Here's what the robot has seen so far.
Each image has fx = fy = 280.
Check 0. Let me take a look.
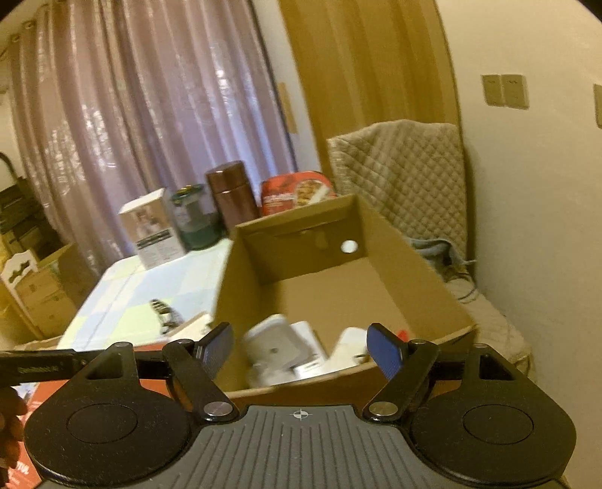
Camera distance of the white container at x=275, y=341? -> 31.8 centimeters from the camera.
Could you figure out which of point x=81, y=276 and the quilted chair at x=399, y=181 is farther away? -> I'd go with point x=81, y=276.
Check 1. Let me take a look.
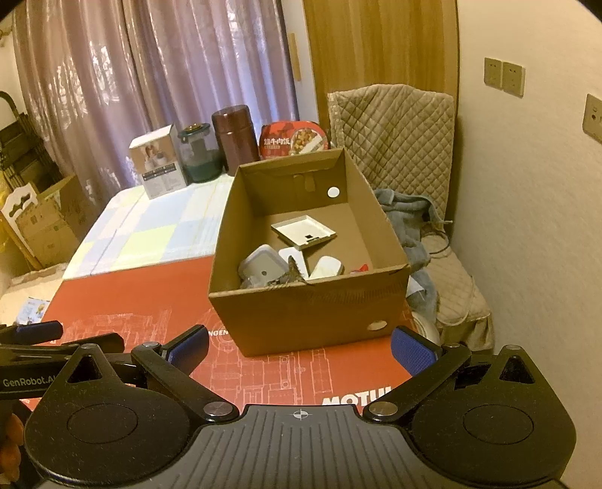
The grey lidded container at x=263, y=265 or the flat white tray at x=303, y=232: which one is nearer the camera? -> Closer: the grey lidded container
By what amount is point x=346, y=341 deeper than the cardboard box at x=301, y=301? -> 6.6 centimeters more distance.
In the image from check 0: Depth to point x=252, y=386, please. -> 29.0 centimeters, roughly.
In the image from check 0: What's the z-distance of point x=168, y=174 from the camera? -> I'd estimate 147.5 centimeters.
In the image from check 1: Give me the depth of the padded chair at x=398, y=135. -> Roughly 78.2 centimeters.
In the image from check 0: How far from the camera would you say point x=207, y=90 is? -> Around 129.5 centimeters.
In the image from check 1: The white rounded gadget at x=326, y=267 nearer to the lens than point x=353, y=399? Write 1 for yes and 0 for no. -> 0
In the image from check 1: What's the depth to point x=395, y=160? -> Close to 83.2 centimeters.
